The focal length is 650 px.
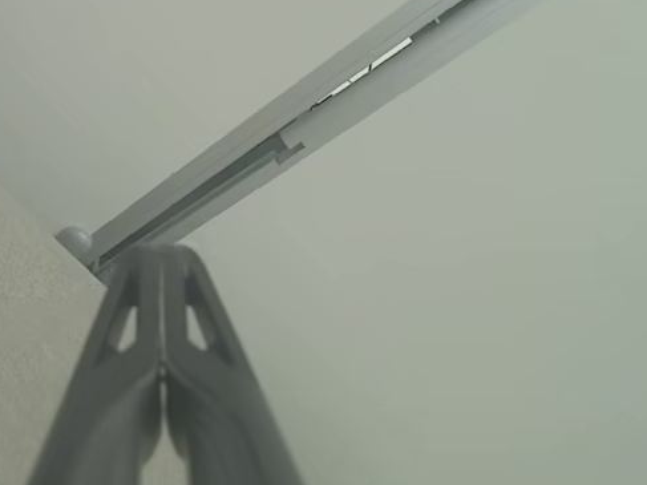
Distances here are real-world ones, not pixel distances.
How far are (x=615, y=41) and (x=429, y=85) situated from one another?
17.8cm

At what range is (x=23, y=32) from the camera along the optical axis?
2.046 feet

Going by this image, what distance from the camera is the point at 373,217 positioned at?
0.78 meters

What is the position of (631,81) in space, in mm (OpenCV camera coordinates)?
(304, -164, 724)

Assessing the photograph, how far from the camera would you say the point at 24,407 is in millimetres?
309

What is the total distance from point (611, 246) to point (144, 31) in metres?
0.58

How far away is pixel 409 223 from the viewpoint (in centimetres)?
78.6

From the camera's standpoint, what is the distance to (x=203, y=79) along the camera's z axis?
0.67 meters

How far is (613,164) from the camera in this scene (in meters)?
0.77

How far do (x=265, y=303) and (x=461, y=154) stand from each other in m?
0.29

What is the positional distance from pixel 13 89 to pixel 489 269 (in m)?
0.58

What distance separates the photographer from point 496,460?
98.2 centimetres

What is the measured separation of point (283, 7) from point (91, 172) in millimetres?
279

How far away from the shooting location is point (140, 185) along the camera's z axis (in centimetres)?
72.5

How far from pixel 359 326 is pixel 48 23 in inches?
20.34

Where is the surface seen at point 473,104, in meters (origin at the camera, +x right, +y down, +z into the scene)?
(0.152, -0.146, 0.722)

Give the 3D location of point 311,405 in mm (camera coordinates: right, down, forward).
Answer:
(-18, 221, 912)

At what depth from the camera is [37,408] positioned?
31.8 cm

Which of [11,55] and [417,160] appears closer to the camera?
[11,55]
